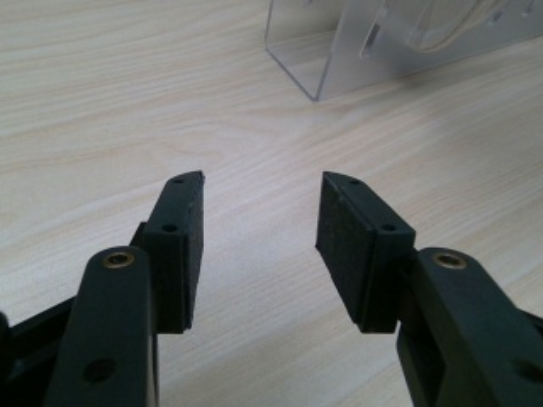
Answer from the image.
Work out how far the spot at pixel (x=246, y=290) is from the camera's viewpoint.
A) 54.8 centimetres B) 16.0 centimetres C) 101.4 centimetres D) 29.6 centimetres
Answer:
B) 16.0 centimetres
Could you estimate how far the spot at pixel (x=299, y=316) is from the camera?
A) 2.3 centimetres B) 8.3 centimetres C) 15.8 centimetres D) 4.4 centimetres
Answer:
C) 15.8 centimetres
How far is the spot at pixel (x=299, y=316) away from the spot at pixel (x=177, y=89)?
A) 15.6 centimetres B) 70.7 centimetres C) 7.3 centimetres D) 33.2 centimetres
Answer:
A) 15.6 centimetres
